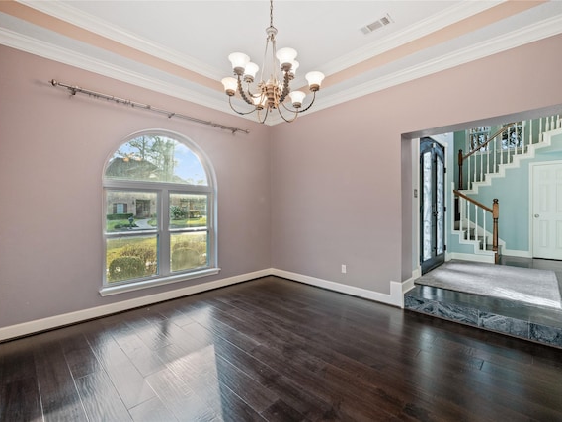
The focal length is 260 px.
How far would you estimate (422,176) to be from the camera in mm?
4299

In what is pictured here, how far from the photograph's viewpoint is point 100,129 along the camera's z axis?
3132 millimetres

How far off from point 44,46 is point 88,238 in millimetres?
2056

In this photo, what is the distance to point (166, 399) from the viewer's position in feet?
5.85

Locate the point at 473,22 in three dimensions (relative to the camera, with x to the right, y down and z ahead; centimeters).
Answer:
(187, -183, 250)

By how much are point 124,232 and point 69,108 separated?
5.01 ft

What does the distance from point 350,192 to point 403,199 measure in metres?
0.75

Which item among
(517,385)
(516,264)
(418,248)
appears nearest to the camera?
(517,385)

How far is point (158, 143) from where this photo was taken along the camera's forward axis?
3.70 m

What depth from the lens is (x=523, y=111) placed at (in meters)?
2.50

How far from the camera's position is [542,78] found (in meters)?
2.41

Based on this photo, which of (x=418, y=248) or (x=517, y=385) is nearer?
(x=517, y=385)

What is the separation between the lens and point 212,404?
1.73 m

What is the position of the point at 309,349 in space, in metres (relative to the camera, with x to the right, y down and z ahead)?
(0.27, 1.27, 2.40)

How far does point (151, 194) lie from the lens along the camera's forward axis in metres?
3.66

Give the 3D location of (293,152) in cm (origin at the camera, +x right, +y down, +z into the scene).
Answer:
(23, -103, 461)

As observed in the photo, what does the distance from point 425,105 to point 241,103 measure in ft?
9.05

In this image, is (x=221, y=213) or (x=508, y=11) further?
(x=221, y=213)

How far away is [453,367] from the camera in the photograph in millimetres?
2079

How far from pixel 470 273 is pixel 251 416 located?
14.1ft

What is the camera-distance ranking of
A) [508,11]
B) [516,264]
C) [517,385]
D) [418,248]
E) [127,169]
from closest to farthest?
[517,385]
[508,11]
[127,169]
[418,248]
[516,264]

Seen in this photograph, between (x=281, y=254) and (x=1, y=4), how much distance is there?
4400mm

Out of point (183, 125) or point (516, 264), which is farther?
point (516, 264)
